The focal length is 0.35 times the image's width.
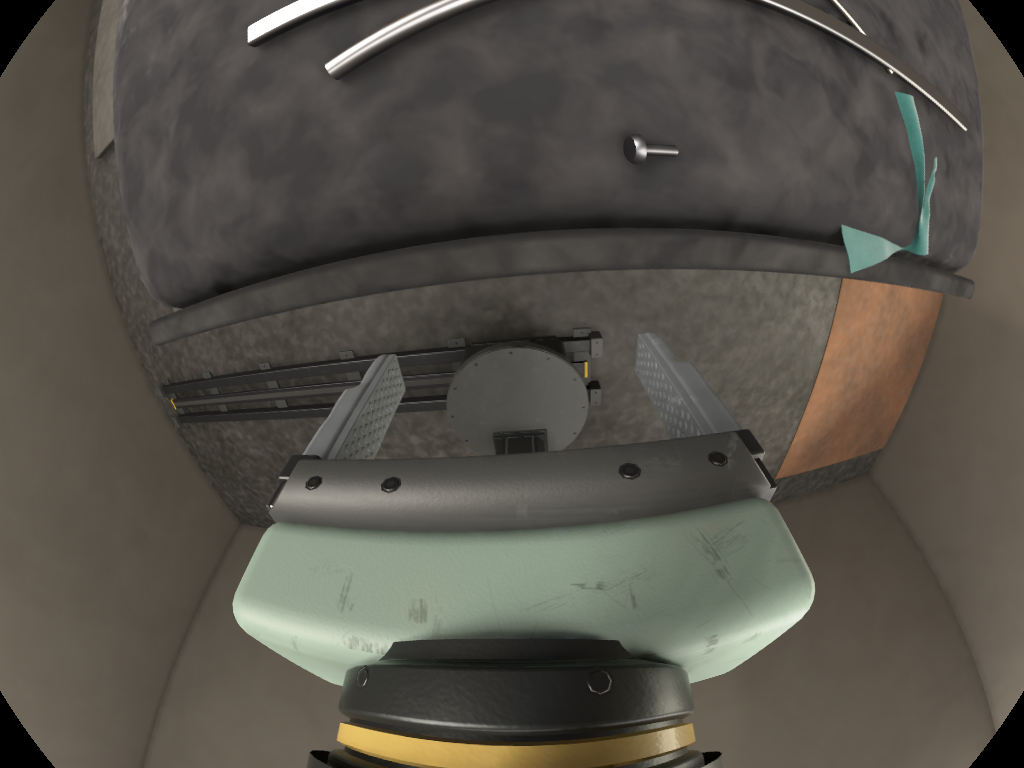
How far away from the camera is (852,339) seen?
3.656 ft

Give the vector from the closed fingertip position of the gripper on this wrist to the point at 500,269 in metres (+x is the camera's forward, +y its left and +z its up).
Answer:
(0.065, 0.010, 0.065)

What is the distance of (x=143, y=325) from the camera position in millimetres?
1117

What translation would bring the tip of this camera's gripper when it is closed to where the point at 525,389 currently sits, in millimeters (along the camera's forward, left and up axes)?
(837, -35, -26)

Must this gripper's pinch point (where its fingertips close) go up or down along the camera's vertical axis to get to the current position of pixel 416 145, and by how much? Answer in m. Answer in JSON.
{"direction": "up", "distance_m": 0.136}

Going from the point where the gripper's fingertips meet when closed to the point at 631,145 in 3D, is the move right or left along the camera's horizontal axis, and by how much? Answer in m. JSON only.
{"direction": "right", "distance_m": 0.068}

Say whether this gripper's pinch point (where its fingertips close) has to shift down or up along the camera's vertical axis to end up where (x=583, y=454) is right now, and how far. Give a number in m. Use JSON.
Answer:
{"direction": "down", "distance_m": 0.025}

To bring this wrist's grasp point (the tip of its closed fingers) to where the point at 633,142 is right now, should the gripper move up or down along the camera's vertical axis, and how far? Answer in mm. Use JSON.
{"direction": "up", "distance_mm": 130}

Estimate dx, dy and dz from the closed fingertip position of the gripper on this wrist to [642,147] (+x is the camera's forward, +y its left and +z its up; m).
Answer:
(0.003, -0.073, 0.126)

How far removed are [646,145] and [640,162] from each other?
0.01m

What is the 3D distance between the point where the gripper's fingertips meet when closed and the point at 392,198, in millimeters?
141

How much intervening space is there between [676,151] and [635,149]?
0.107 feet

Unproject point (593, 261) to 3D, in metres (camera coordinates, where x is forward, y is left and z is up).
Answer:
(0.223, -0.054, 0.081)

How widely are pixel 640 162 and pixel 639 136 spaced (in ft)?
0.05

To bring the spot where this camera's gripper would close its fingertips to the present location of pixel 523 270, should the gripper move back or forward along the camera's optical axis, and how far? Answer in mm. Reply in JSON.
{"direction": "forward", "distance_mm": 65}

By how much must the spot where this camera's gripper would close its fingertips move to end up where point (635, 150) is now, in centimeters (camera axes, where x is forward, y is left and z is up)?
(0.6, -6.9, 12.5)

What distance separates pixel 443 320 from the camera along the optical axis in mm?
1148

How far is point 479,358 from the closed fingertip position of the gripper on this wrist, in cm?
79.4

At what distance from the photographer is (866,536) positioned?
4.195 ft

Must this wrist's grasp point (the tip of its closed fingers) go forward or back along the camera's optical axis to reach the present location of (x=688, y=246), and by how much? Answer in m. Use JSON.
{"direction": "forward", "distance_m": 0.050}
